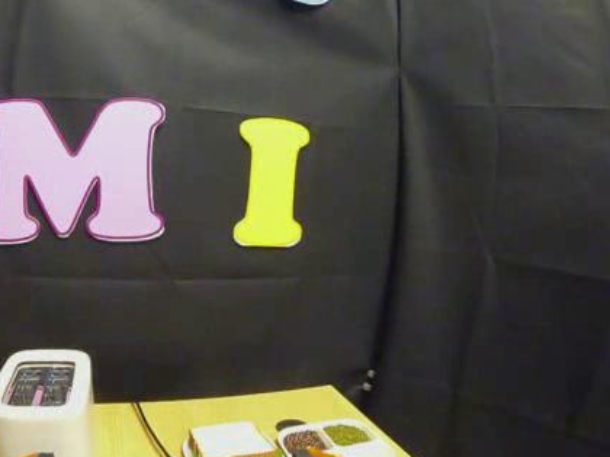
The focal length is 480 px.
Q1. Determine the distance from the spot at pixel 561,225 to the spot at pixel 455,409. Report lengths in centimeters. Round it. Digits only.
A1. 52

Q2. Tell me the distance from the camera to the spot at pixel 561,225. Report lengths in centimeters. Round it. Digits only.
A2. 86

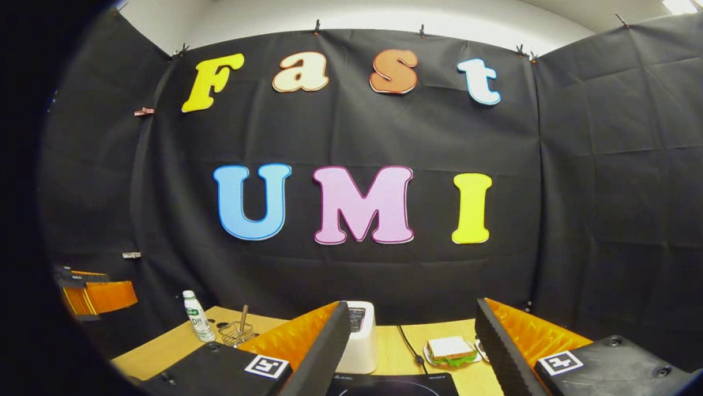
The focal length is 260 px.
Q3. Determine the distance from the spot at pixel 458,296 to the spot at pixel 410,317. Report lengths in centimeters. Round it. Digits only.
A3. 22

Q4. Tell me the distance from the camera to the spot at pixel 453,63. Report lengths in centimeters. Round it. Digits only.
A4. 91

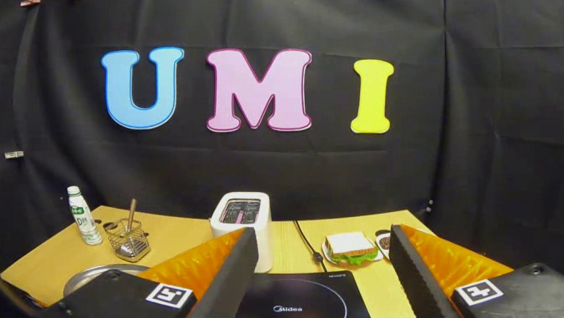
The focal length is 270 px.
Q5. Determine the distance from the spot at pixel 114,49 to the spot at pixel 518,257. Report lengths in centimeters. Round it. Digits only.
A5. 171

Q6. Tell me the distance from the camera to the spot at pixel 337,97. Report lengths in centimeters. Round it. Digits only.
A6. 90

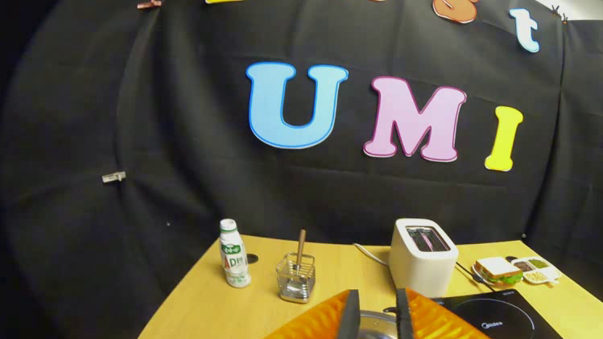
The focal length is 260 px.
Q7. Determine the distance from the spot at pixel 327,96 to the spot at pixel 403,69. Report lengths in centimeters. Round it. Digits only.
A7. 28

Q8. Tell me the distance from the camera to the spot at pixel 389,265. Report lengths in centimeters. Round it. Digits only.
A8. 66

